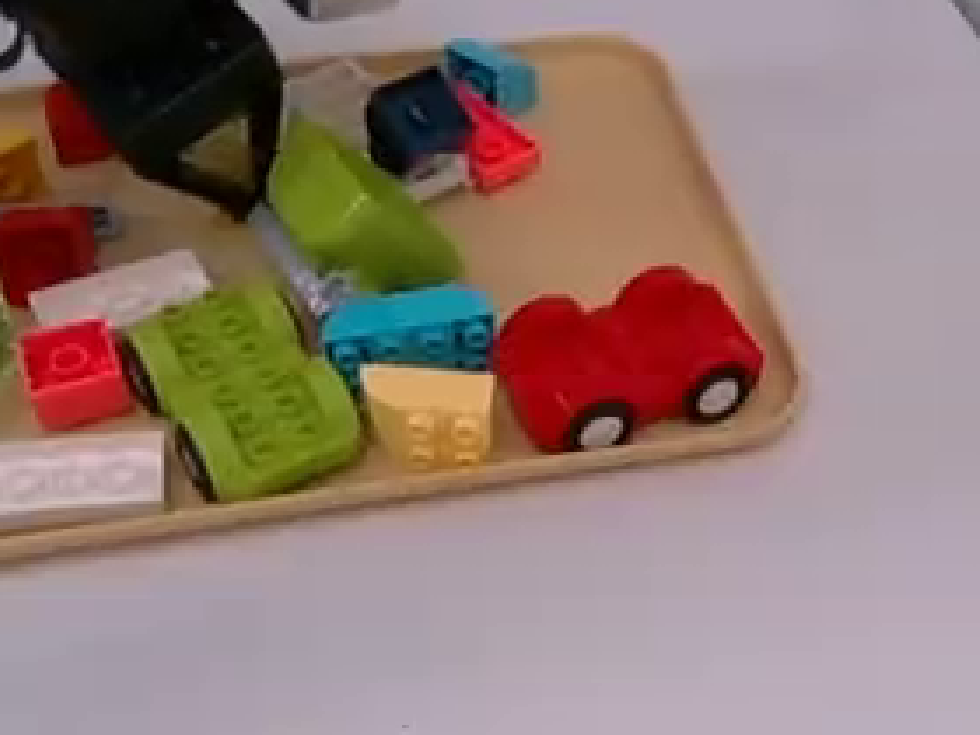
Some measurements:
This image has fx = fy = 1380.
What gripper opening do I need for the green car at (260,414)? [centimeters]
Around 5.5 cm.

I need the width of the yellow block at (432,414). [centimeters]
Around 4.2 cm.

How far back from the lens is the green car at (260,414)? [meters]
Around 0.479 m.

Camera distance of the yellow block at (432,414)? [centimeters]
Around 47.9 cm.

